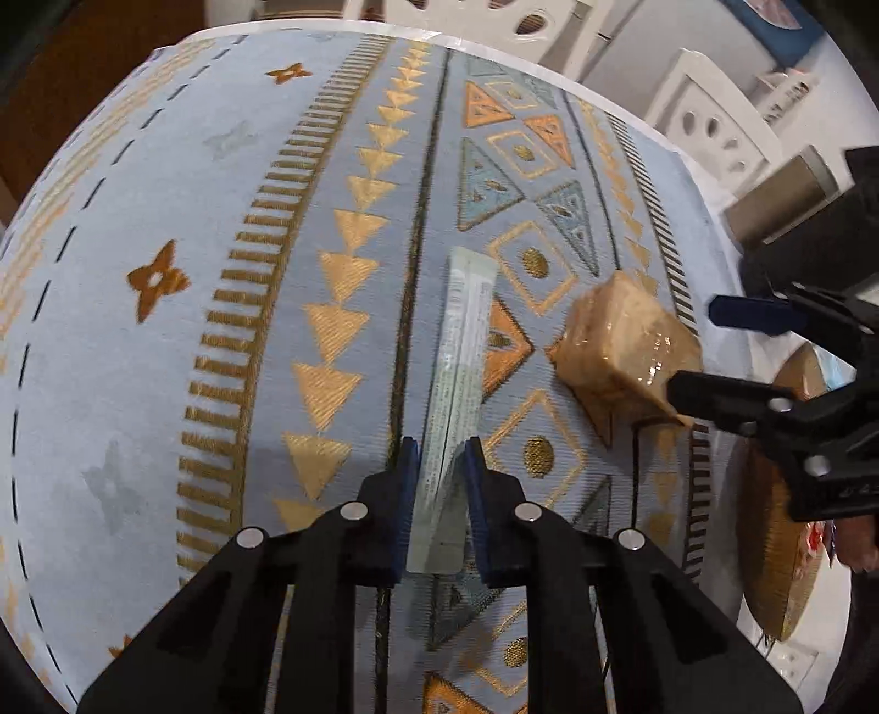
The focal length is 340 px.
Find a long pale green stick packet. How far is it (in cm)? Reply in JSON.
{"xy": [465, 351], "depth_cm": 14.5}
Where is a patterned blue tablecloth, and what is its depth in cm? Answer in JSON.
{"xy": [164, 384], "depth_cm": 10.7}
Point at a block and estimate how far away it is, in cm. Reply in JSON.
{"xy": [621, 345], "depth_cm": 12.8}
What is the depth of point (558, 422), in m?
0.150
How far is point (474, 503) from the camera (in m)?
0.090
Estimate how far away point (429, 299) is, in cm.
15.0
